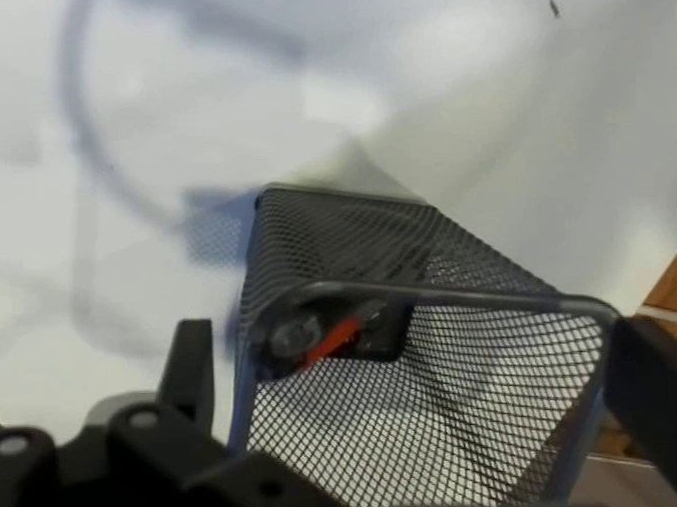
How far does the surface at (x=36, y=385) sit from the surface at (x=57, y=273)? 5.1 cm
How far does the surface at (x=57, y=294) sit from the surface at (x=586, y=115)? 21.0 cm
How far does the surface at (x=586, y=155) sit from the surface at (x=74, y=23)? 19.3 cm
Say the depth of the surface at (x=586, y=155). 29.2 cm
What's the camera depth reading for the surface at (x=36, y=385)? 28.5 cm
depth of the surface at (x=57, y=273) 26.7 cm
Out of the surface at (x=74, y=23) and the surface at (x=586, y=115), which is closer in? the surface at (x=74, y=23)
the surface at (x=331, y=151) further than 20 cm from cam
Yes or no? yes
